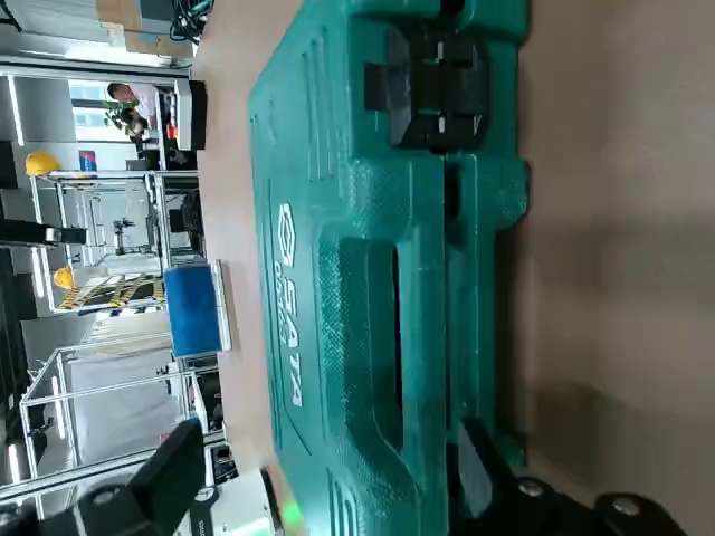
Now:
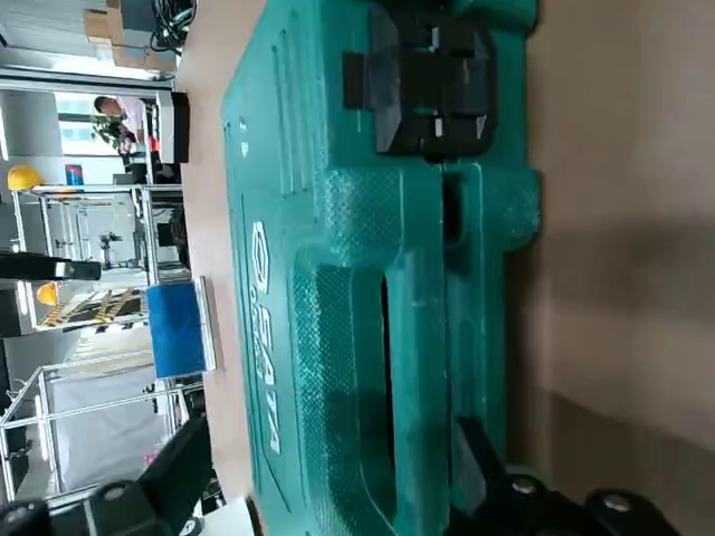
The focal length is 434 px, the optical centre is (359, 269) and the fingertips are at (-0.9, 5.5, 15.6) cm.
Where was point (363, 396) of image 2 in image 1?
[376, 353]
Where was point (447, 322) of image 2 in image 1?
[447, 287]
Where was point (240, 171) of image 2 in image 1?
[268, 158]
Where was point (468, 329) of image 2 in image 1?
[464, 294]
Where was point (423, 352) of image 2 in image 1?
[427, 310]
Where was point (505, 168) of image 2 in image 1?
[498, 157]
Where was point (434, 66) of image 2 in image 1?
[438, 74]
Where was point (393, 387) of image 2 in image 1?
[402, 342]
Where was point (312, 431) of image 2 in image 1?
[332, 380]
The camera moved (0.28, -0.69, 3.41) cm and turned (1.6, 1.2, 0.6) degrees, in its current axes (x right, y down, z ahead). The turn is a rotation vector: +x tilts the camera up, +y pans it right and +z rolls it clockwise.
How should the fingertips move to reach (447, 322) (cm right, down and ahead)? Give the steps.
Match in image 1: (447, 287)
Lens distortion: small
Corrected for the turn = (447, 287) rotated by (-1.6, -1.2, -0.6) degrees = (438, 298)
Disparity in y = 298 - 322 = -24 px
Pixels from centre = 298 - 269 = 29 px
Depth = (focal length * move down - pixels from centre * move ahead) / disparity = (434 * (-0.69) - 29 * 3.41) / (-24) = (-299.46 - 98.89) / (-24) = -398.35 / (-24) = 16.6 cm
Right of the camera = (x - centre x) * depth / focal length = (447 - 359) * 16.6 / 434 = 3.4 cm
Down from the camera = (y - centre y) * depth / focal length = (322 - 269) * 16.6 / 434 = 2.0 cm
Offset = (right, down, depth) - fingertips = (3.4, 2.0, 16.6) - (-0.9, 5.5, 15.6) = (4.3, -3.5, 1.0) cm
Is that point where the fingertips would close? no
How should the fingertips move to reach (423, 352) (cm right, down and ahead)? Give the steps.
Match in image 1: (427, 310)
Lens distortion: small
Corrected for the turn = (427, 310) rotated by (-1.6, -1.2, -0.6) degrees = (418, 321)
Disparity in y = 321 - 352 = -31 px
Pixels from centre = 321 - 269 = 52 px
Depth = (focal length * move down - pixels from centre * move ahead) / disparity = (434 * (-0.69) - 52 * 3.41) / (-31) = (-299.46 - 177.32) / (-31) = -476.78 / (-31) = 15.4 cm
Right of the camera = (x - centre x) * depth / focal length = (423 - 359) * 15.4 / 434 = 2.3 cm
Down from the camera = (y - centre y) * depth / focal length = (352 - 269) * 15.4 / 434 = 2.9 cm
Offset = (right, down, depth) - fingertips = (2.3, 2.9, 15.4) - (-0.9, 5.5, 15.6) = (3.2, -2.6, -0.2) cm
Is that point where the fingertips would close? no
